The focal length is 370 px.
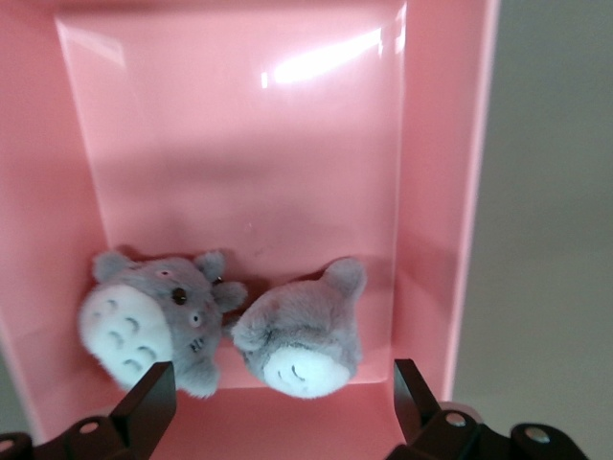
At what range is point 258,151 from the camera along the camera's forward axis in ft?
0.843

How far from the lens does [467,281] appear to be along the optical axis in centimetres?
29.2

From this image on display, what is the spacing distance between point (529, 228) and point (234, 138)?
0.227 meters

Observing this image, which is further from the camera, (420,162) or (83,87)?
(83,87)

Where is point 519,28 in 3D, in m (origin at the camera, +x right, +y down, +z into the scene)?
(0.133, -0.128, 0.232)

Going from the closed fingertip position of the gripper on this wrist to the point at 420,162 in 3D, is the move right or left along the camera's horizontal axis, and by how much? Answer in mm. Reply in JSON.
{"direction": "right", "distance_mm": 77}

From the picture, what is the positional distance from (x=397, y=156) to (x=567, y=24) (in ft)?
0.430

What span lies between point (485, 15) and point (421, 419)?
0.149 m

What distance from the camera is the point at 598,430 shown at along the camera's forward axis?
0.348 meters

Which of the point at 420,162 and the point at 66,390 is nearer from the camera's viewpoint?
the point at 420,162

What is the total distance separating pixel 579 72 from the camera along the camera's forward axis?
0.790 feet

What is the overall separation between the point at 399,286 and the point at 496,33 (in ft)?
0.589

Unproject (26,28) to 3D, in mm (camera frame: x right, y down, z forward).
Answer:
(-161, -116, 210)

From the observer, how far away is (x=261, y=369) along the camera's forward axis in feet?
0.791

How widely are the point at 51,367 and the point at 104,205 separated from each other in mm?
112

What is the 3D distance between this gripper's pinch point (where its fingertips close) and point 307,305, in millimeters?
78

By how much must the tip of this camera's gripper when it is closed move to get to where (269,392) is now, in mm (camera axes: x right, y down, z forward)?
(-23, 81, 160)

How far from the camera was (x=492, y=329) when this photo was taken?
0.308 meters

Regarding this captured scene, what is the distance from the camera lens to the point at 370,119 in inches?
9.84

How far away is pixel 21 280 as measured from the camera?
20.6cm

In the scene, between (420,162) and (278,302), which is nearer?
(420,162)

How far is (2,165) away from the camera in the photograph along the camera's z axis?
0.636 ft

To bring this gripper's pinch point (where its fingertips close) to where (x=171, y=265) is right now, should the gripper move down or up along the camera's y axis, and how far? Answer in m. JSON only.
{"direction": "up", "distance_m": 0.035}

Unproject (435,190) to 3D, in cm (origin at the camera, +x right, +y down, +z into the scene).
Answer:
(6.9, -2.3, 20.2)

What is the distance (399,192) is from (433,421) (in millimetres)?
179
